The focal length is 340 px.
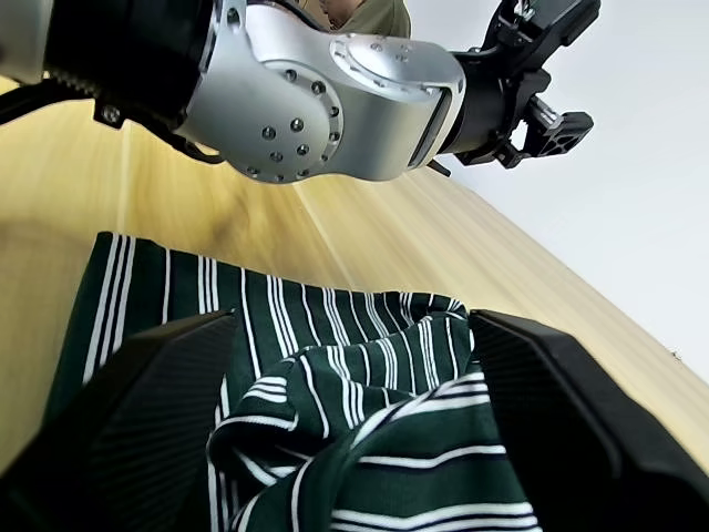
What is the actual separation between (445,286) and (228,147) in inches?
10.94

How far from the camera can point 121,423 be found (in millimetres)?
53

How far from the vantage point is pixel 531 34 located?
0.173 m

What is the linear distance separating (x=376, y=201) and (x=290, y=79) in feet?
1.132

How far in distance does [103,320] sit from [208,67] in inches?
3.99

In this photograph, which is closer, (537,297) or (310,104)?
(310,104)

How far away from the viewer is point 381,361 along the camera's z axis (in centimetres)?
19.7

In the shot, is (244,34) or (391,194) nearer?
(244,34)

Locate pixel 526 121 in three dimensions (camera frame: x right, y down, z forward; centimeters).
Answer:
(10.3, -9.8, 20.0)

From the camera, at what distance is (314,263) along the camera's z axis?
0.869ft

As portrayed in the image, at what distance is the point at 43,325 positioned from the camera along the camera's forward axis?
0.122 m

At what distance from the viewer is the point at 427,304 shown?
27.6 centimetres

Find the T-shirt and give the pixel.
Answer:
(365, 471)

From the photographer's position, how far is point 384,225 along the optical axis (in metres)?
0.412

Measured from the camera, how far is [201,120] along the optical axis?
0.413 feet

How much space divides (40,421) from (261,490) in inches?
2.81

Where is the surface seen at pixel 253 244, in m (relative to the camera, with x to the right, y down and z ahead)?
(-0.072, -0.031, 0.241)
